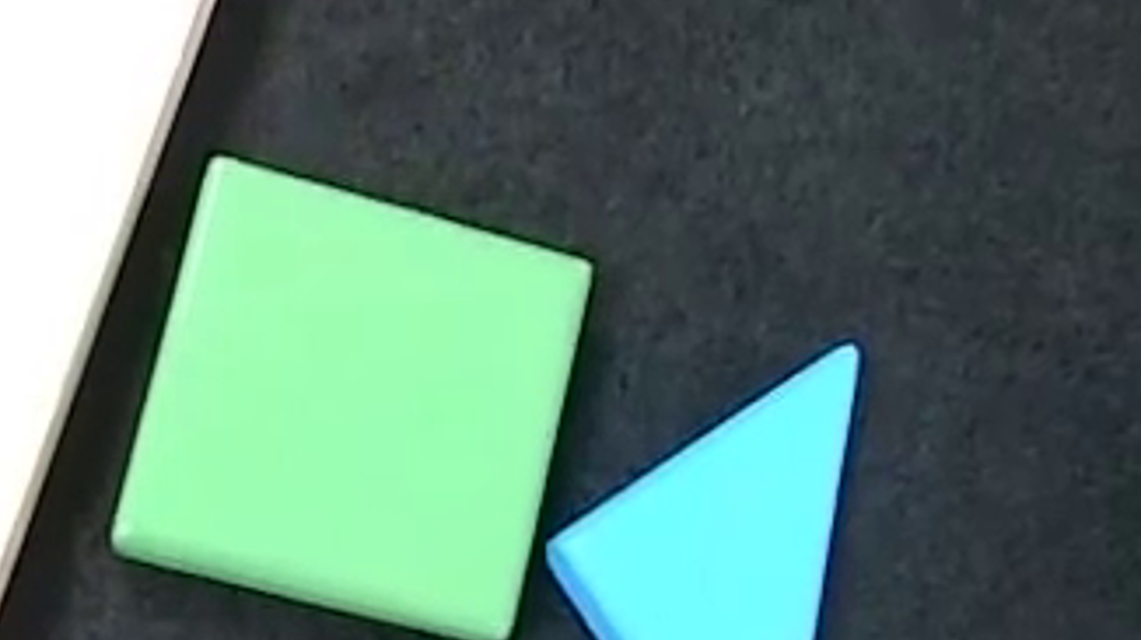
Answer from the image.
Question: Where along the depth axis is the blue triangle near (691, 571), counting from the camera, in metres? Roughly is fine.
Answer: Approximately 0.15 m.

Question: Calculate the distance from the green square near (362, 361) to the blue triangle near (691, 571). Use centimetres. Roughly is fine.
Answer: Approximately 4 cm.

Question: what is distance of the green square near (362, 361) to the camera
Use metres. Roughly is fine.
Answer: Approximately 0.14 m.

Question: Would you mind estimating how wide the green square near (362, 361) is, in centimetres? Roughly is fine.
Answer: Approximately 4 cm.

